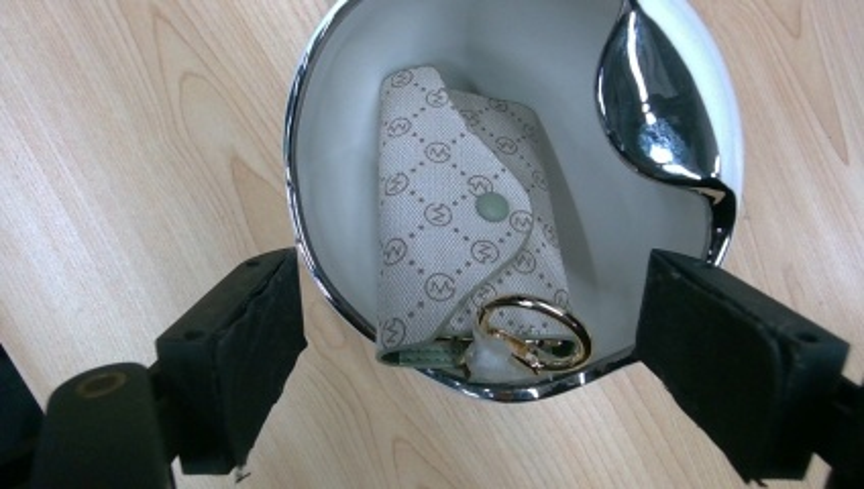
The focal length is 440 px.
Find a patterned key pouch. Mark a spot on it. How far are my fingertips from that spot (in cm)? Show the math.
Where the fingertips would meet: pixel (465, 278), depth ≈ 11.2 cm
Patterned key pouch: pixel (469, 241), depth ≈ 13.0 cm
Forward = object depth − fingertip depth = 13.0 − 11.2 = 1.8 cm
Right of the fingertips ≈ 0.3 cm
Down from the fingertips ≈ -0.9 cm
Distance = √(forward² + right² + down²) = √(1.8² + 0.3² + (-0.9)²) = 2.0 cm
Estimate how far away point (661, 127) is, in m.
0.096
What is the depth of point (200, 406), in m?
0.064
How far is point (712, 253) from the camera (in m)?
0.111
